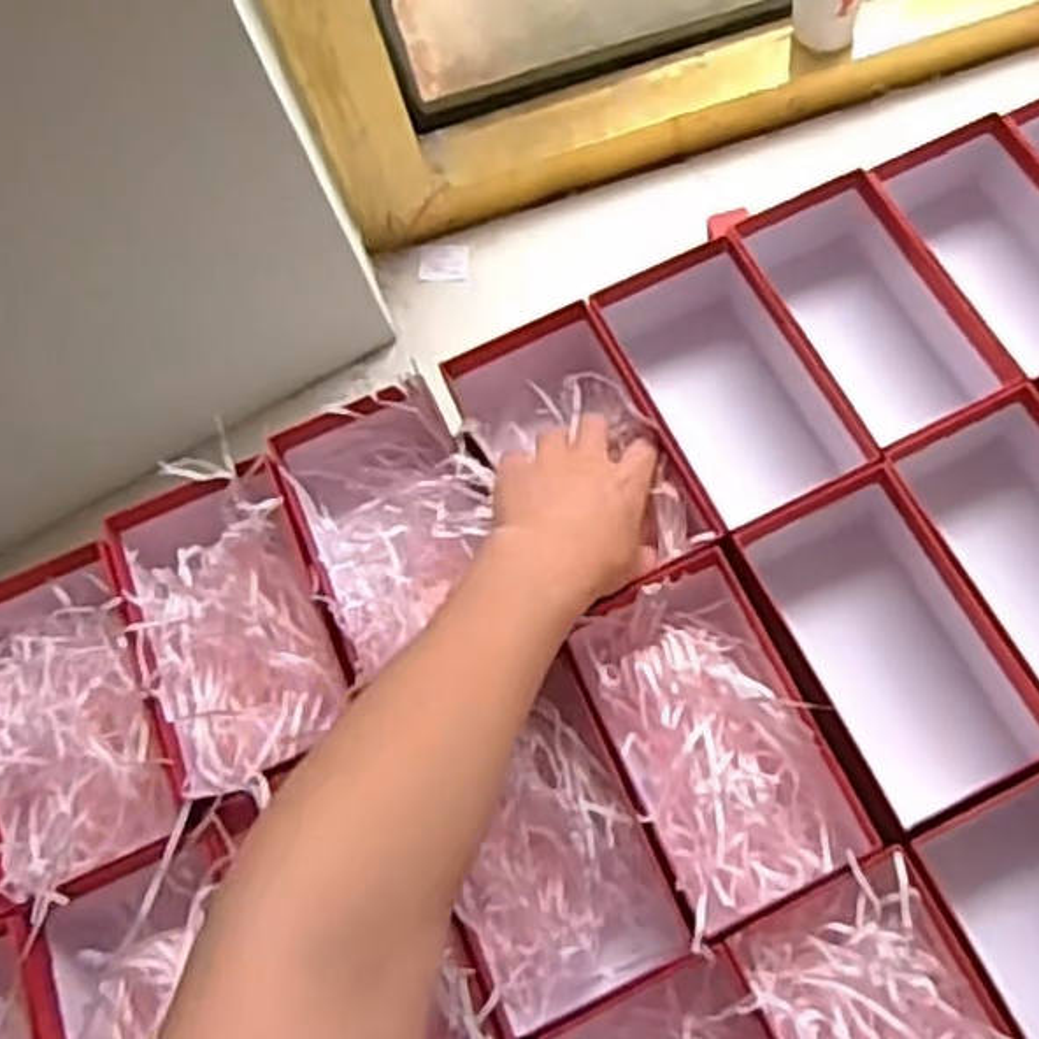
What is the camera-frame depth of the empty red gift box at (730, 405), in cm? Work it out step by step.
Edge pixels: (664, 275), (798, 498)
Physical size across the line of sight ≈ 14.2 cm
Size in the image = sqrt((798 - 664)^2 + (498 - 275)^2) = 260 px
Focal length ≈ 1100 px
Distance = focal length * physical size / size in the image = 1100 * 14.2 / 260 = 60.1 cm
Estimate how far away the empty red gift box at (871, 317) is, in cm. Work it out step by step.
Edge pixels: (801, 207), (942, 417)
Physical size across the line of sight ≈ 14.2 cm
Size in the image = sqrt((942 - 801)^2 + (417 - 207)^2) = 253 px
Distance = focal length * physical size / size in the image = 1100 * 14.2 / 253 = 61.7 cm
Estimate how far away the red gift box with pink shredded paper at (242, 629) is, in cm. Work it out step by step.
Edge pixels: (164, 492), (257, 794)
Physical size across the line of sight ≈ 15.8 cm
Size in the image = sqrt((257 - 164)^2 + (794 - 492)^2) = 316 px
Distance = focal length * physical size / size in the image = 1100 * 15.8 / 316 = 55.0 cm
